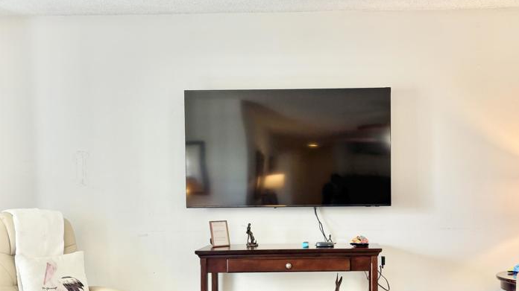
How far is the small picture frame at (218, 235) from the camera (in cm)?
392.9
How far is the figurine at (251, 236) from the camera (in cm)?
392.5
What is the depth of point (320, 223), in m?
3.91
